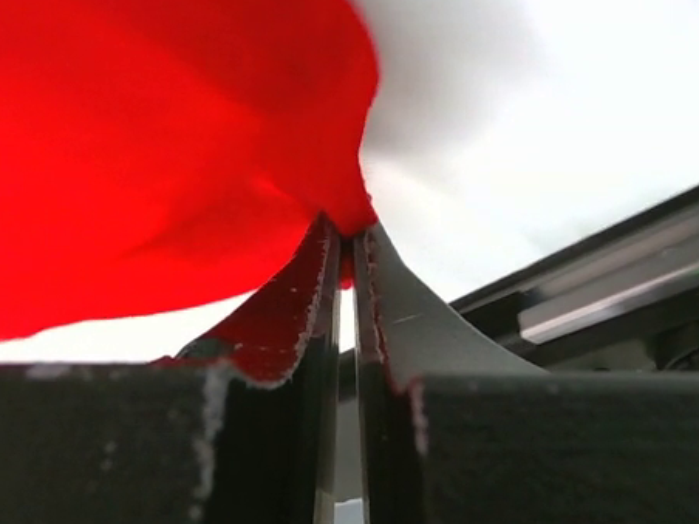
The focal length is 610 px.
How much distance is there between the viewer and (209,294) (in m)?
0.224

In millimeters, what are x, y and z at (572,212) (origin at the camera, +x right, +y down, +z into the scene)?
(69, -16, 186)

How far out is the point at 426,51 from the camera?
149 millimetres

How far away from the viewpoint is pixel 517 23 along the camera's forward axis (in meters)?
0.142

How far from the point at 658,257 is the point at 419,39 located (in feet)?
0.348

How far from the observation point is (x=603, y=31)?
0.463ft

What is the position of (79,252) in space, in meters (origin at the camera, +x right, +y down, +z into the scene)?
(-0.102, -0.004, 0.222)

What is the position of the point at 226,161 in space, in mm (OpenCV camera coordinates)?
(-38, -32, 181)

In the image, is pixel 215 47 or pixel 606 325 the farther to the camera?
pixel 606 325

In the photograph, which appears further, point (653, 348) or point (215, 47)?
point (653, 348)

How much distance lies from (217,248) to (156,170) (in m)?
0.035

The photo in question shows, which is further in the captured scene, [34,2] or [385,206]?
[385,206]

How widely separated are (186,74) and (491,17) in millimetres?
83

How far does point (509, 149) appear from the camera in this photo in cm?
17.1

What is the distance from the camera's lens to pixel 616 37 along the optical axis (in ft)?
0.466

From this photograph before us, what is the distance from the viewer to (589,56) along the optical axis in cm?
14.7

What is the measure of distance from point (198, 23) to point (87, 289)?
0.132 m

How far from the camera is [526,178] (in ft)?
0.585

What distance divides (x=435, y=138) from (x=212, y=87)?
65mm

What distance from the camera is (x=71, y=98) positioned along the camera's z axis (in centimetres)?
17.3

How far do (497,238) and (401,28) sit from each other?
0.082 metres
